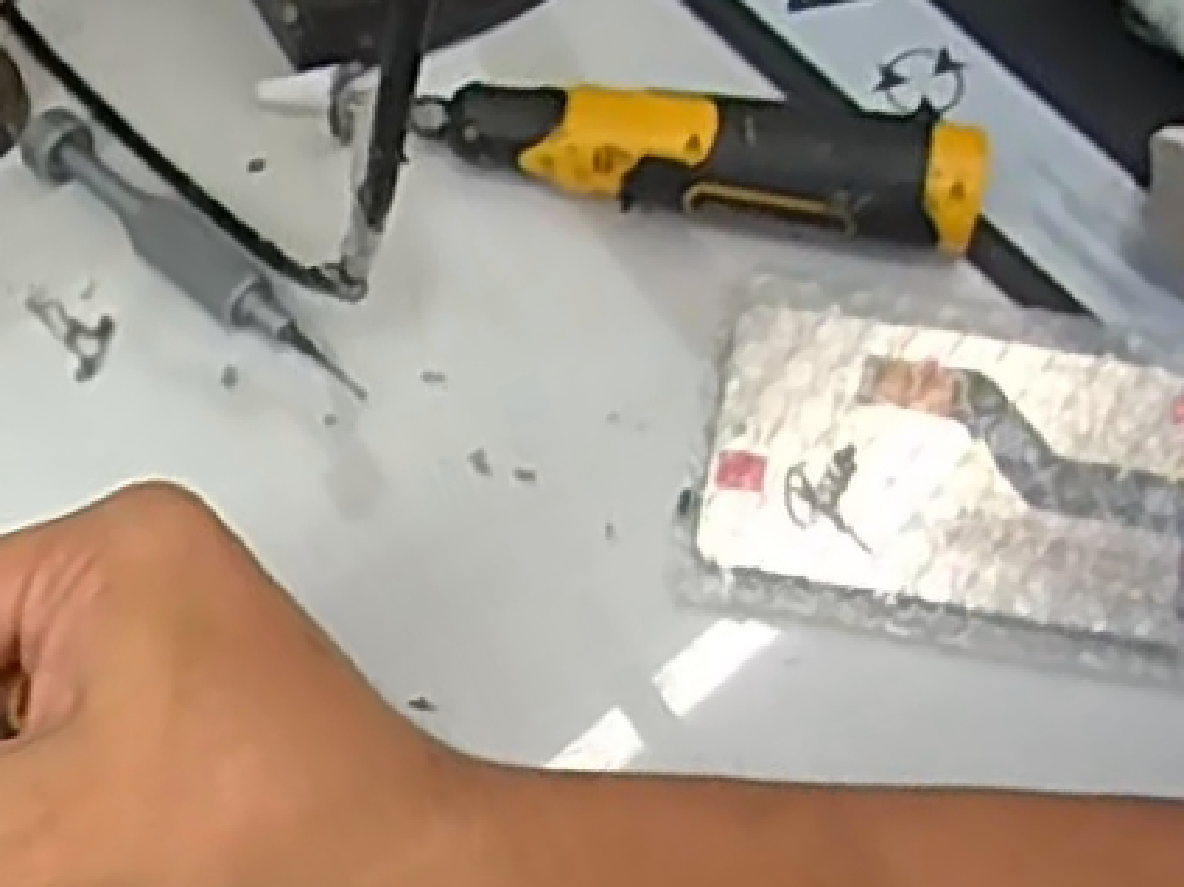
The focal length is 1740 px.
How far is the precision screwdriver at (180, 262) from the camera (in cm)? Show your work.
Edges: (28, 121), (365, 396)
Physical span parallel to the image plane: about 10.9 cm
Span in pixels = sqrt((365 - 28)^2 + (396 - 121)^2) = 435 px
Depth = focal length * physical span / span in pixels = 1740 * 10.9 / 435 = 43.6 cm
